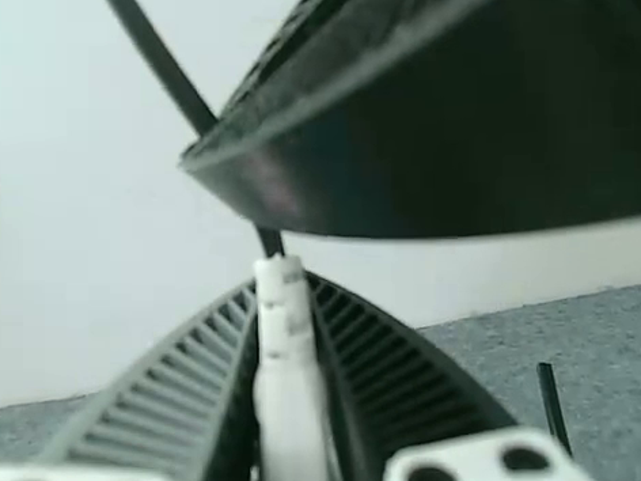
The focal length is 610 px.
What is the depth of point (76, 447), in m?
0.08
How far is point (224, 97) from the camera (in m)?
0.51
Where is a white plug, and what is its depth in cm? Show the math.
Pixel: (284, 370)
Endpoints: (254, 381), (322, 375)
Size in the image = √((322 - 254)² + (381 - 375)²) = 68 px
Actual size ≈ 1.1 cm
Distance = focal length · actual size / size in the image = 610 · 1.1 / 68 = 9.9 cm
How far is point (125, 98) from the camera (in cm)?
50.9
